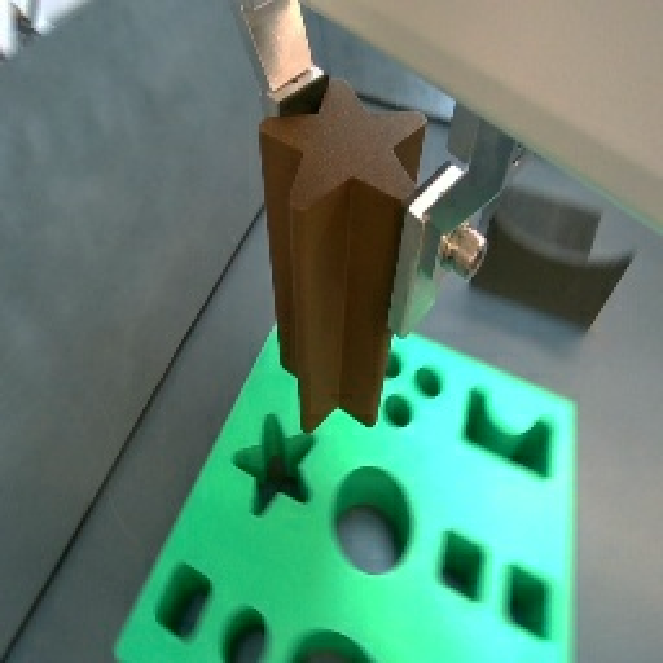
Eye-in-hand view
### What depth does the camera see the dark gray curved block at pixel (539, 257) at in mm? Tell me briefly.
Approximately 375 mm.

